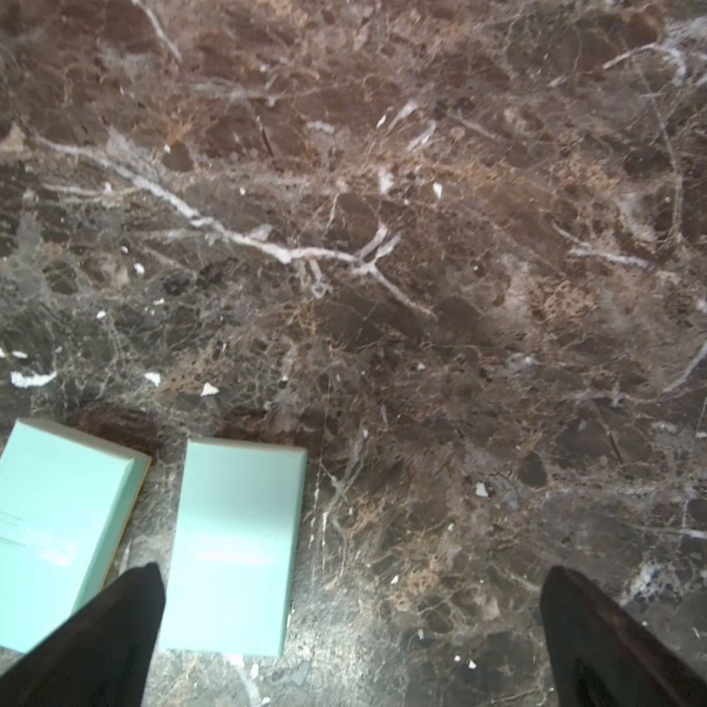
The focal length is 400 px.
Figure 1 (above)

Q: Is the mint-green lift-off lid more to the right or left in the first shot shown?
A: Left.
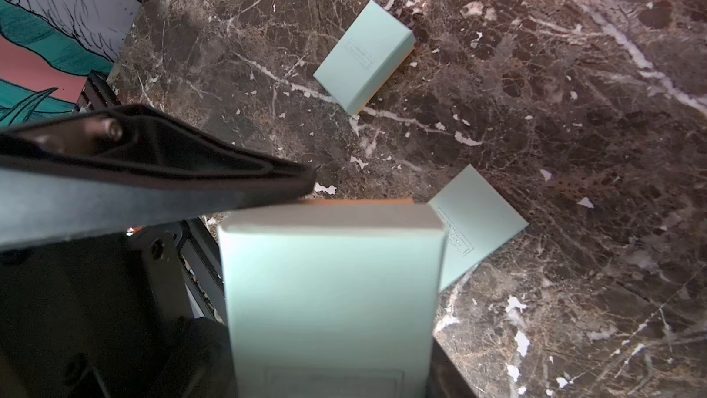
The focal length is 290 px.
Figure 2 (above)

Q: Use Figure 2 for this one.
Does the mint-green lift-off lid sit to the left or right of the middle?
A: Right.
